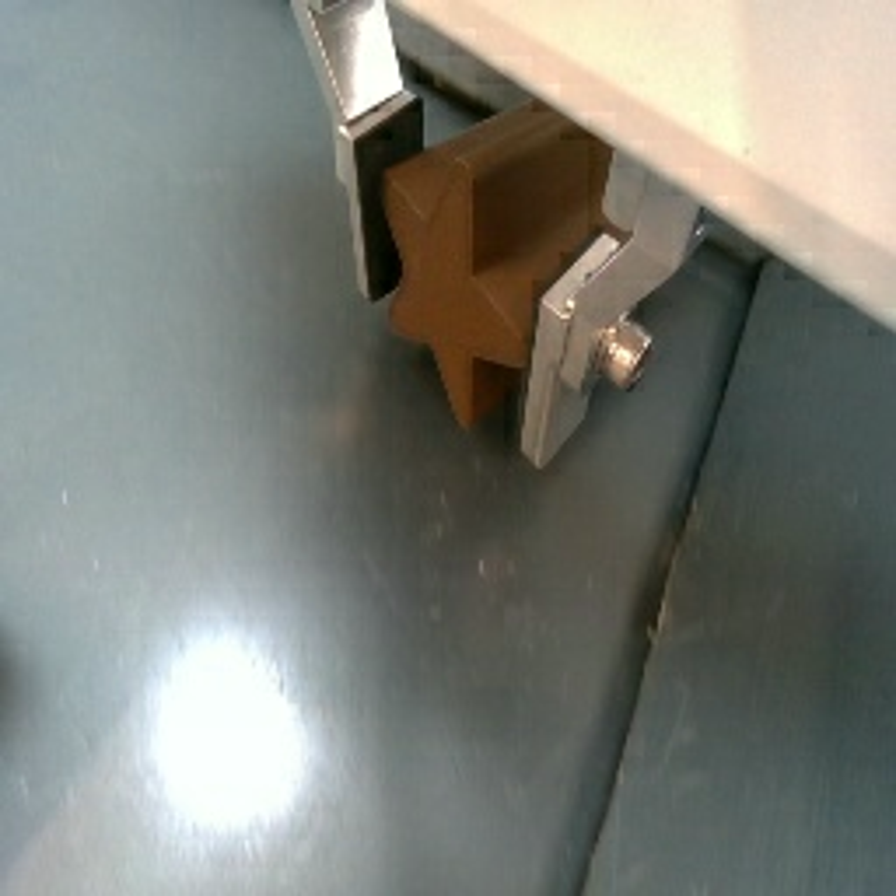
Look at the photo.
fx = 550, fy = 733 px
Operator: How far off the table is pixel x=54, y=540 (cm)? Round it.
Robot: 0
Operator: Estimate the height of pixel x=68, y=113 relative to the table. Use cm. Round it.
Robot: 0
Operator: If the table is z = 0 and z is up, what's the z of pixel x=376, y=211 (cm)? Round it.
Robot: 3
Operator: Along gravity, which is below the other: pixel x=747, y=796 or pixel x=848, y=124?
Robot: pixel x=747, y=796
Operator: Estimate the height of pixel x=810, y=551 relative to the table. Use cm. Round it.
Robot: 3
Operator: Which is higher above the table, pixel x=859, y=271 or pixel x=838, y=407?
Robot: pixel x=859, y=271
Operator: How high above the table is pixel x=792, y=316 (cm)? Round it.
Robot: 2
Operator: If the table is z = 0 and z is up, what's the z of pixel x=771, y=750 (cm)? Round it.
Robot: 3
